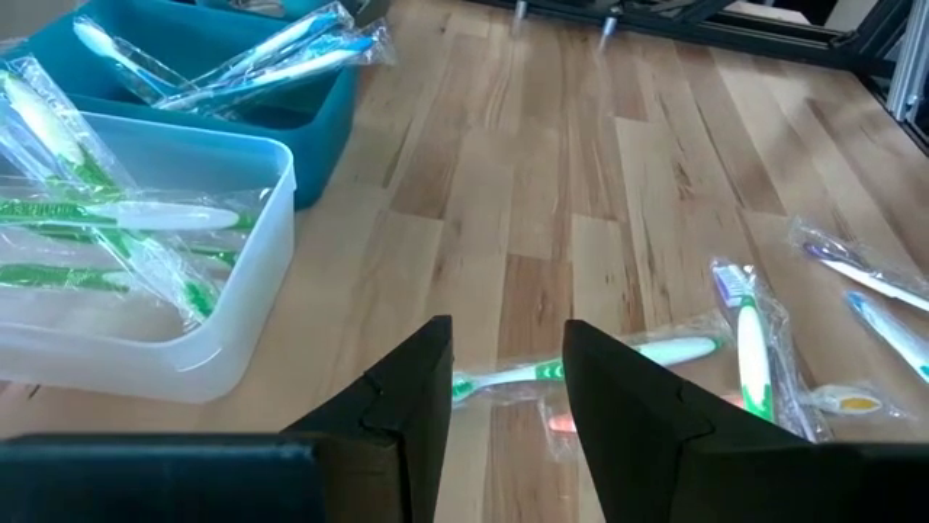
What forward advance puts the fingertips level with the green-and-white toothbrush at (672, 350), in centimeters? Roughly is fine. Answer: 14
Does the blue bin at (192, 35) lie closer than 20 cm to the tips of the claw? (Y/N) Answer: N
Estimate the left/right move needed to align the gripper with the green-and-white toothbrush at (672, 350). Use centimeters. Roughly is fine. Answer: right by 11
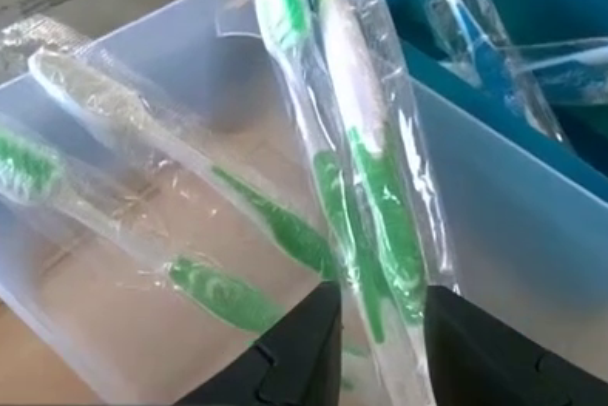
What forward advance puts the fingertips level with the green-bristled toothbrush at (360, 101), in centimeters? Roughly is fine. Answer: 6
